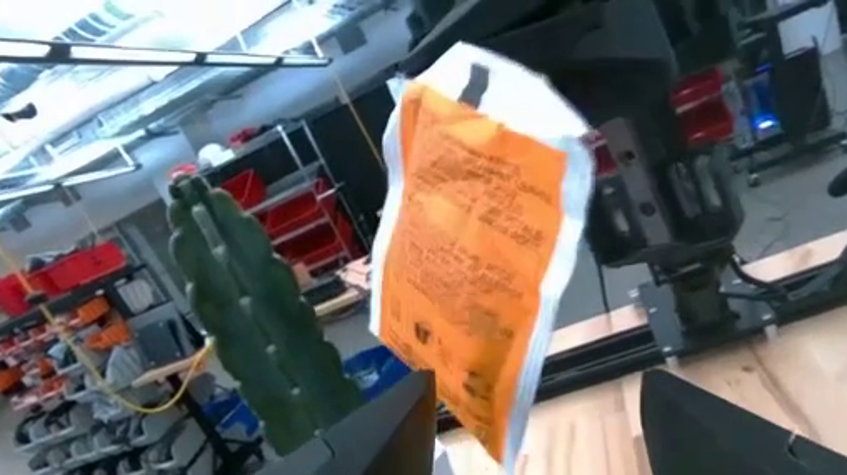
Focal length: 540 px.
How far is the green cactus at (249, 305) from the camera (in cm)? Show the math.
Real span ≈ 5.9 cm
Edges: (206, 330), (296, 280)
Span in the image = sqrt((296 - 206)^2 + (330 - 280)^2) = 103 px
Depth = focal length * real span / span in the image = 540 * 5.9 / 103 = 30.9 cm
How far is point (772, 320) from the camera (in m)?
0.563
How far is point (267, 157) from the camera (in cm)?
478.5
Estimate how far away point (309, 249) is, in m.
4.734
